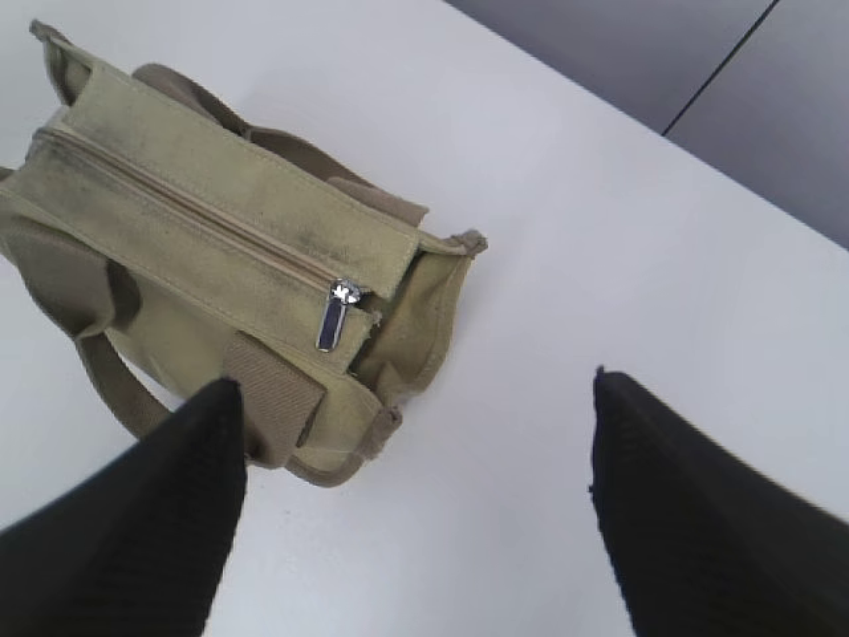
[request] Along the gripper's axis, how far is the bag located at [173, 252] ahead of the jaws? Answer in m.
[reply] 0.200
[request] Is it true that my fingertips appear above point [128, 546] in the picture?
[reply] yes
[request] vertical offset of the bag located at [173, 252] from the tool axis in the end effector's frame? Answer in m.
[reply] down 0.039
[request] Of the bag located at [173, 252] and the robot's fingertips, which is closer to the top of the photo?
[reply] the bag located at [173, 252]
